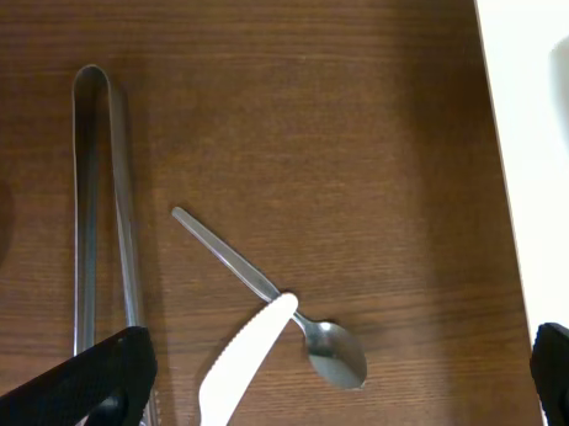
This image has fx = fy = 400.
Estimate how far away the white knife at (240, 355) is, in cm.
22.2
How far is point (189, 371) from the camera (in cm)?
21.9
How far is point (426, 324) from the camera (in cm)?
22.9
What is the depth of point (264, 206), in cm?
23.0
